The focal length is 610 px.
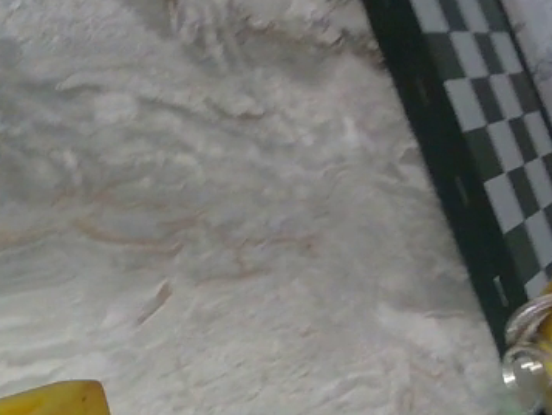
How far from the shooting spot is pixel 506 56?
0.527 metres

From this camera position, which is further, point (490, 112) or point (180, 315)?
point (490, 112)

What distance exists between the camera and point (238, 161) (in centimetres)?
33.1

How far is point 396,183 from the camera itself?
42.4cm

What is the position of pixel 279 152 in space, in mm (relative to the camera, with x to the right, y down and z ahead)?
(2, -32, 354)

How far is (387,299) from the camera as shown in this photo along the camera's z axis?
0.379 metres

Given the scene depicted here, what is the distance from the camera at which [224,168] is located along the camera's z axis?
0.322m

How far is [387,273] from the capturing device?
0.387 metres

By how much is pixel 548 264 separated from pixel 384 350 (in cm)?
18.0

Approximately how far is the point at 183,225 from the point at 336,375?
119 mm

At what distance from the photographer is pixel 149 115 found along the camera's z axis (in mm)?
300

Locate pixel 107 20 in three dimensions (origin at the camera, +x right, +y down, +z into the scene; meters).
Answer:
(-0.081, -0.091, 0.300)

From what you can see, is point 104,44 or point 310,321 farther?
point 310,321

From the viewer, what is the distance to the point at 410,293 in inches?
15.64

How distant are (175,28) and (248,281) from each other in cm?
13.9

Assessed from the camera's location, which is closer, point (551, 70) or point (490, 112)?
point (490, 112)

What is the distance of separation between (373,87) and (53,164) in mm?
254

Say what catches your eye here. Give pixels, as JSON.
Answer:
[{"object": "small silver ring", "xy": [531, 366]}]
